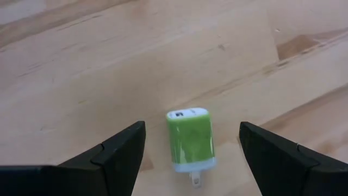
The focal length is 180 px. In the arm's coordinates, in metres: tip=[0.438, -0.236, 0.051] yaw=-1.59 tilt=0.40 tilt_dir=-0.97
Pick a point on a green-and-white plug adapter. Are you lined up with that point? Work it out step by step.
Green-and-white plug adapter: pixel (190, 138)
Where the gripper would land: (191, 130)
Error right in the image ≈ -0.002 m
Error up in the image ≈ -0.004 m
Image right, in the arm's axes = (cos(yaw), sin(yaw)) = (cos(-1.59), sin(-1.59)) = (-0.019, -1.000)
Image up, in the arm's axes = (-sin(yaw), cos(yaw)) = (1.000, -0.019)
Move = error right * image right + error up * image up = -0.002 * (-0.019, -1.000) + (-0.004) * (1.000, -0.019) = (-0.004, 0.002) m
Target = tip + move = (0.438, -0.236) + (-0.004, 0.002) = (0.434, -0.234) m
Distance to move = sqrt((-0.004)^2 + 0.002^2) = 0.004 m
Lined up (within 0.02 m)? 0.004 < 0.02, so yes
